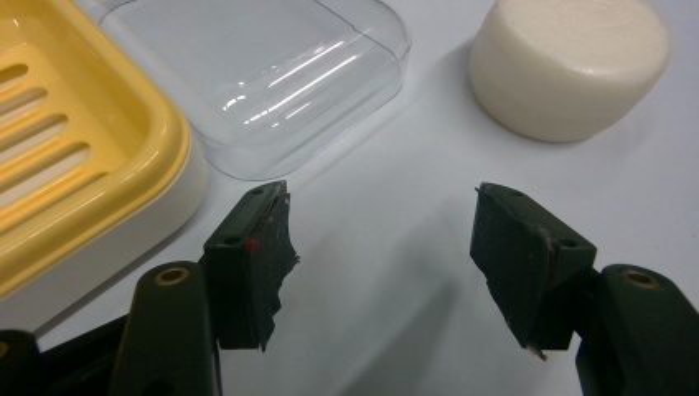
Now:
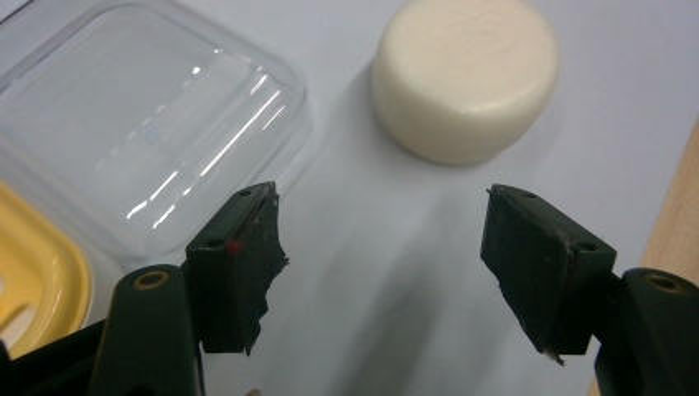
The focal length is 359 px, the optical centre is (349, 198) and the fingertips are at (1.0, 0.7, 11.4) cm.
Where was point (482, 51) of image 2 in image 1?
[595, 26]
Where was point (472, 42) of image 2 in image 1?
[586, 17]
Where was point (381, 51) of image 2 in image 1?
[494, 12]
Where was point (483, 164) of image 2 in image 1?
[572, 145]
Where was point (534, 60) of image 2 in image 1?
[647, 42]
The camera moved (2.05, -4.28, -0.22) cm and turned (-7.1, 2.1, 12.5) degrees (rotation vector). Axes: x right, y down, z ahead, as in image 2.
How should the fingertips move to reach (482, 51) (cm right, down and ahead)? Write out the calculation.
Same point in image 1: (595, 26)
Lens distortion: small
Corrected for the turn = (595, 26) rotated by (7.1, -2.1, -12.5) degrees = (545, -80)
Parallax in y = -80 - 51 = -131 px
Pixels from centre = -80 - 198 = -278 px
Depth = (focal length * move down - pixels from centre * move ahead) / parallax = (359 * (-4.28) - (-278) * (-0.22)) / (-131) = (-1536.52 - 61.16) / (-131) = -1597.68 / (-131) = 12.2 cm
Right of the camera = (x - centre x) * depth / focal length = (482 - 349) * 12.2 / 359 = 4.5 cm
Down from the camera = (y - centre y) * depth / focal length = (51 - 198) * 12.2 / 359 = -5.0 cm
Offset = (right, down, depth) - fingertips = (4.5, -5.0, 12.2) - (1.0, 0.7, 11.4) = (3.5, -5.7, 0.8) cm
Between the fingers? no
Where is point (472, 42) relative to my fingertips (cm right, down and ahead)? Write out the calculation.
Same point in image 1: (586, 17)
Lens distortion: small
Corrected for the turn = (586, 17) rotated by (7.1, -2.1, -12.5) degrees = (534, -88)
Parallax in y = -88 - 42 = -130 px
Pixels from centre = -88 - 198 = -286 px
Depth = (focal length * move down - pixels from centre * move ahead) / parallax = (359 * (-4.28) - (-286) * (-0.22)) / (-130) = (-1536.52 - 62.92) / (-130) = -1599.44 / (-130) = 12.3 cm
Right of the camera = (x - centre x) * depth / focal length = (472 - 349) * 12.3 / 359 = 4.2 cm
Down from the camera = (y - centre y) * depth / focal length = (42 - 198) * 12.3 / 359 = -5.3 cm
Offset = (right, down, depth) - fingertips = (4.2, -5.3, 12.3) - (1.0, 0.7, 11.4) = (3.2, -6.0, 0.9) cm
Between the fingers? no
